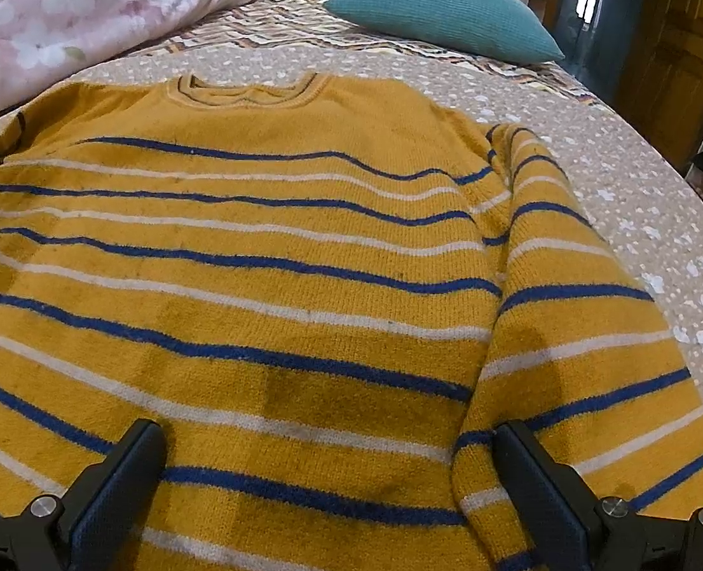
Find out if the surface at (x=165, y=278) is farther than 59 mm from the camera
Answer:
yep
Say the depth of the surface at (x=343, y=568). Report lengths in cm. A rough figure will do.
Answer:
That's 8 cm.
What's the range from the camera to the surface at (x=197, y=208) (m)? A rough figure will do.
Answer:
Around 0.17 m.
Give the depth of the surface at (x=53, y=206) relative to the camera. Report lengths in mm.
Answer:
Roughly 167 mm.
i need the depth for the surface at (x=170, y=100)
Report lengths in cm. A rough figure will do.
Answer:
27 cm.
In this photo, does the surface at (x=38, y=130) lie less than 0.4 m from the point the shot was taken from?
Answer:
yep
